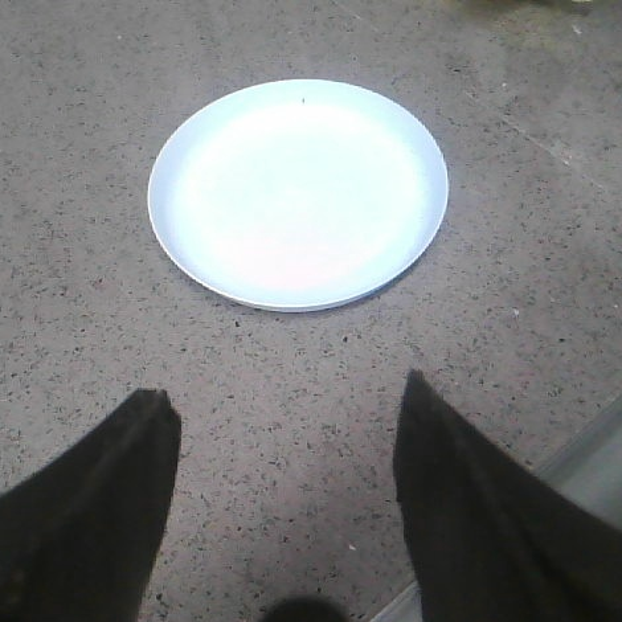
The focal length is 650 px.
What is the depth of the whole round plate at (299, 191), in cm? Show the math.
Actual size ≈ 18.0 cm
Opposite edges: (148, 195), (446, 195)
Apparent size = 446 − 148 = 298 px
Distance = focal length × actual size ÷ apparent size = 650 × 18.0 ÷ 298 = 39.3 cm
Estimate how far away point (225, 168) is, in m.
0.43
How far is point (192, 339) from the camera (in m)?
0.36
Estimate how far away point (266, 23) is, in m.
0.52
